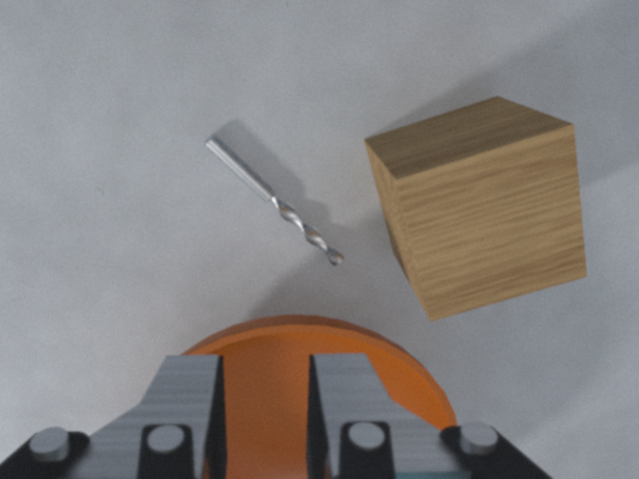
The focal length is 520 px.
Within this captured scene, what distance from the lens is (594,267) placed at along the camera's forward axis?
0.748 feet

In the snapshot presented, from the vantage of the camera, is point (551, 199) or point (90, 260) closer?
point (551, 199)

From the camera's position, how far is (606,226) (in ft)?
0.722

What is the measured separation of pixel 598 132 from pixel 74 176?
0.197 m

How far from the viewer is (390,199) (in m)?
0.172

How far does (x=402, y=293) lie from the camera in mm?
223

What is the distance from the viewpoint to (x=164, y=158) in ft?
0.619

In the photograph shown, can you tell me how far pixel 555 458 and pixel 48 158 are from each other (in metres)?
0.275

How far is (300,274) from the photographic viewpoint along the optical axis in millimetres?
215

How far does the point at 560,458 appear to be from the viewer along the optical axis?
0.896 feet

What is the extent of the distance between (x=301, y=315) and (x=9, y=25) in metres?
0.141

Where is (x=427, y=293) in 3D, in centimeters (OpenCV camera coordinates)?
(3.4, 1.7, 16.5)

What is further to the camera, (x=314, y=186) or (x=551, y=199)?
(x=314, y=186)

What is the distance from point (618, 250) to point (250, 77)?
167 mm

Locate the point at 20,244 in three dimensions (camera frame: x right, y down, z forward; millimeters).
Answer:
(-118, 2, 196)

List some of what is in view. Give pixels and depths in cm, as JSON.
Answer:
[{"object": "block", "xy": [481, 204], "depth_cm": 15.5}]

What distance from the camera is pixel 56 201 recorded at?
0.191 m
